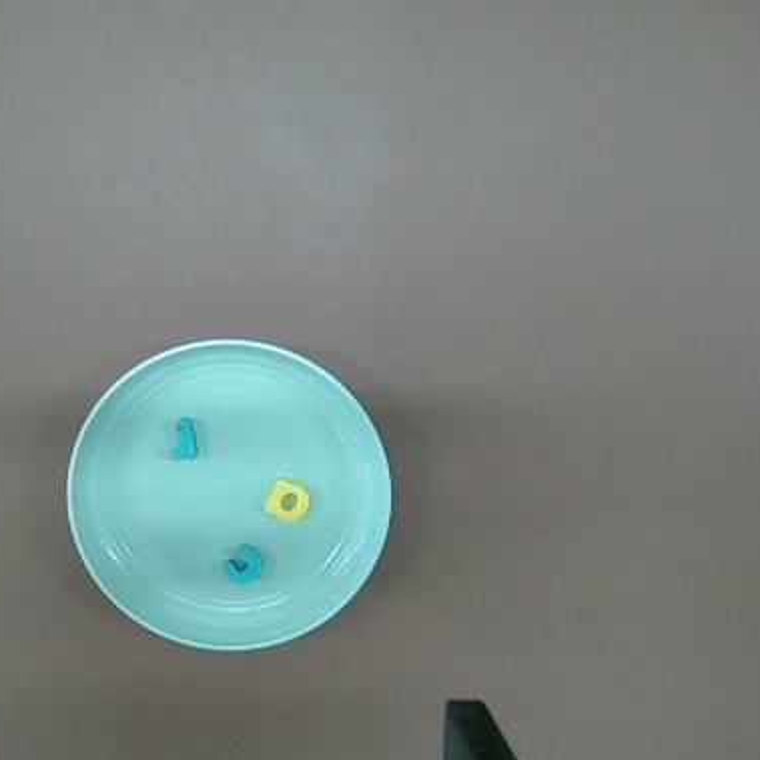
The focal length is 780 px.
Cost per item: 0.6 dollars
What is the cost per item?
0.6 dollars
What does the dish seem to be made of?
Probably plastic
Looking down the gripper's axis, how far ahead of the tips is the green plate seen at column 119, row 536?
I'd say 0.327m.
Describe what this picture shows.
A round, pale turquoise plate holding two blue pieces and one yellow piece sits on a plain grey-brown surface, with a dark object poking in at the bottom edge.
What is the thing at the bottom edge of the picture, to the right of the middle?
It is a dark, tapered object that looks like part of the gripper.
